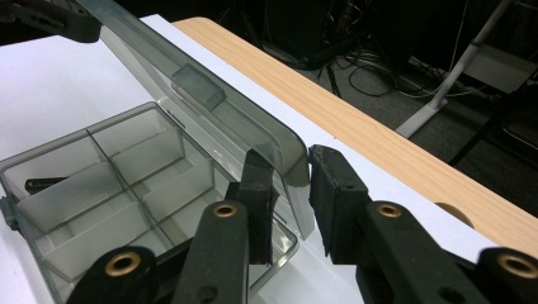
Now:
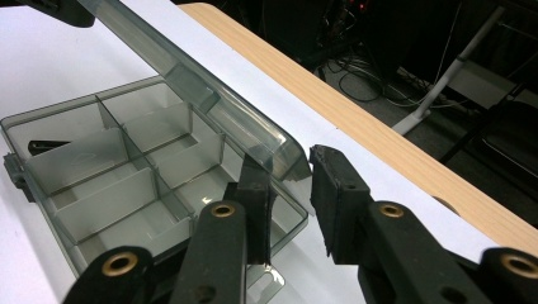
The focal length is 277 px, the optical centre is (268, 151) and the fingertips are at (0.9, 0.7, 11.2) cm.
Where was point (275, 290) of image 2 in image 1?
out of view
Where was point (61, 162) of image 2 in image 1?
[55, 200]
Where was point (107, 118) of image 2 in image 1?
[98, 151]
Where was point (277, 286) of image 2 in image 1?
out of view
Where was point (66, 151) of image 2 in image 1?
[60, 188]
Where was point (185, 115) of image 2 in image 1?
[176, 140]
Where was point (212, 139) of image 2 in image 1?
[203, 164]
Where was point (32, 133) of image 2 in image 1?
[27, 173]
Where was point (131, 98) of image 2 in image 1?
[120, 128]
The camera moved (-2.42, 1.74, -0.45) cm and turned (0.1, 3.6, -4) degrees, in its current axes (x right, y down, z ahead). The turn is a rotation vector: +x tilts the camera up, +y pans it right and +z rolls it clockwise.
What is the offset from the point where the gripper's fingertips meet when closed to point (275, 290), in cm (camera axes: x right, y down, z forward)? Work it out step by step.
Match in image 1: out of view, so can't triangulate
Estimated depth ≈ 16.3 cm
Right of the camera = (x − centre x) × depth ÷ focal length = (275 − 268) × 16.3 ÷ 277 = 0.4 cm
Down from the camera = (y − centre y) × depth ÷ focal length = (290 − 151) × 16.3 ÷ 277 = 8.2 cm
From the fingertips = (right, down, depth) − fingertips = (0.4, 8.2, 16.3) − (0.9, 0.7, 11.2) = (-0.5, 7.5, 5.1) cm
Between the fingers? no
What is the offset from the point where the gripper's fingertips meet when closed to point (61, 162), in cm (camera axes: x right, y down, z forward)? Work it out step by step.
Match in image 1: (55, 200)
Lens distortion: small
Corrected for the turn = (55, 200) rotated by (-0.1, -3.6, 4) degrees = (23, 187)
Shift in x = 23 − 61 = -38 px
Pixels from centre = 23 − 268 = -245 px
Depth = (focal length × move right − pixels from centre × move ahead) ÷ shift = (277 × (-2.42) − (-245) × (-0.45)) ÷ (-38) = (-670.34 − 110.25) ÷ (-38) = -780.59 ÷ (-38) = 20.5 cm
Right of the camera ≈ -15.5 cm
Down from the camera ≈ 0.8 cm
From the fingertips = (right, down, depth) − fingertips = (-15.5, 0.8, 20.5) − (0.9, 0.7, 11.2) = (-16.4, 0.1, 9.3) cm
Between the fingers? no
